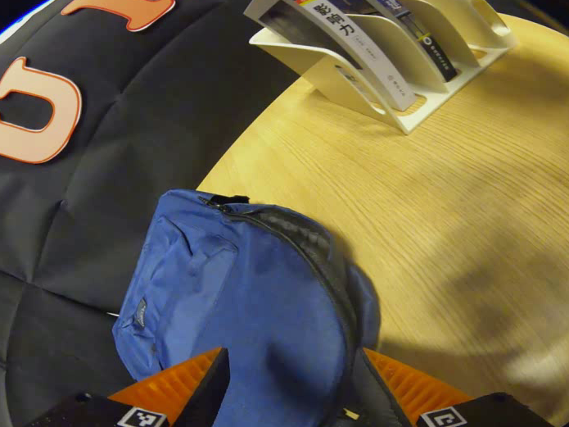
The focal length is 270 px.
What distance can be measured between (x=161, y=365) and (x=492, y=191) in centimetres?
39.8

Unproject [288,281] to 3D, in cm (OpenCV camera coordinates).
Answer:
(0.3, 5.7, 18.6)

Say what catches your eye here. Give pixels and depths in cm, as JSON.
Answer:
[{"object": "blue schoolbag", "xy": [243, 319], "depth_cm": 19.9}, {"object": "white bookshelf", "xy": [440, 89], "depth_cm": 23.0}, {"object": "wooden table", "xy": [497, 196], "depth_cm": 15.6}]

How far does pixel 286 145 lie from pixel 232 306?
1.039 feet

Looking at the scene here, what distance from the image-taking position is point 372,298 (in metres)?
0.181

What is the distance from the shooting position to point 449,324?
14.0cm

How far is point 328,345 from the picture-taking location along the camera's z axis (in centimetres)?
14.2

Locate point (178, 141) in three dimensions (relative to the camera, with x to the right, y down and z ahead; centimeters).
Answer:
(-25.2, -20.5, 57.7)

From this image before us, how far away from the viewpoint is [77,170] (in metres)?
0.494

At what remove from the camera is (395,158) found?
254 millimetres

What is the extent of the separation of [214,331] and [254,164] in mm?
359

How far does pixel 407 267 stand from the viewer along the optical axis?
0.188 m

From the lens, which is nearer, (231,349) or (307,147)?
(231,349)

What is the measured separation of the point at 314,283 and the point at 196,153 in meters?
0.558

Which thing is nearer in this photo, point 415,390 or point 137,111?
point 415,390

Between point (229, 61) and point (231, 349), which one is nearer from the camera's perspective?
point (231, 349)

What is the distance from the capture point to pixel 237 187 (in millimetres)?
492

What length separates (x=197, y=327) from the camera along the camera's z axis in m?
0.237
